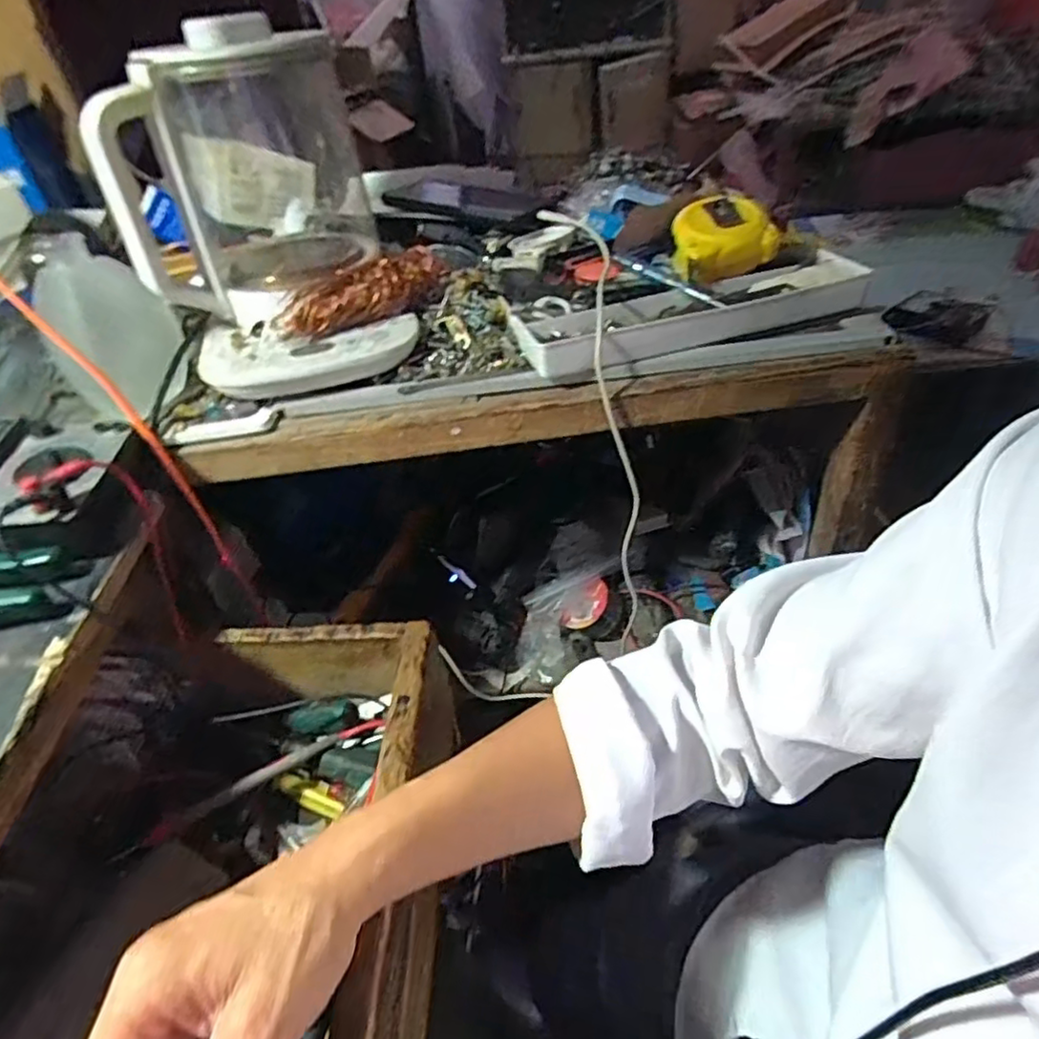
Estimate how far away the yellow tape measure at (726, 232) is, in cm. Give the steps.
Edge pixels: (672, 238), (782, 238)
Physical size ≈ 8.9 cm
Size in the image = 782 - 672 = 110 px
Focal length ≈ 660 px
Depth = focal length × physical size / size in the image = 660 × 8.9 / 110 = 53.4 cm
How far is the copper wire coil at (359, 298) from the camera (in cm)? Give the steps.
Edge pixels: (272, 323), (447, 269)
Physical size ≈ 14.8 cm
Size in the image = √((447 - 272)² + (323 - 269)²) = 183 px
Depth = focal length × physical size / size in the image = 660 × 14.8 / 183 = 53.4 cm
